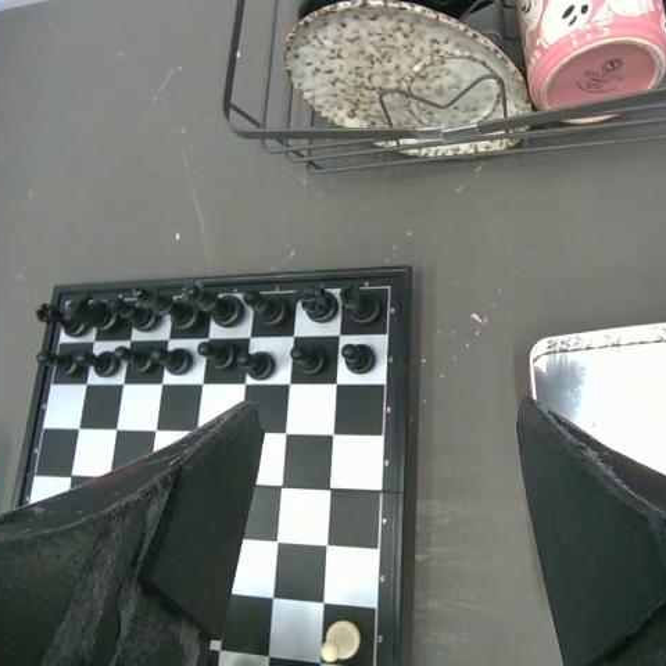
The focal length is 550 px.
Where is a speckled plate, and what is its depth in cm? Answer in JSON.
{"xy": [355, 49], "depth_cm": 35.0}
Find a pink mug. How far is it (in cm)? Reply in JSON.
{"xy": [593, 49], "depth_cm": 31.1}
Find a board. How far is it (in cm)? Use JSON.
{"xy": [328, 540], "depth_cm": 35.8}
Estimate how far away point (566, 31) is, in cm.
31.2
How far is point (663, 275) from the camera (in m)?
0.37
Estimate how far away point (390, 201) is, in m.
0.43
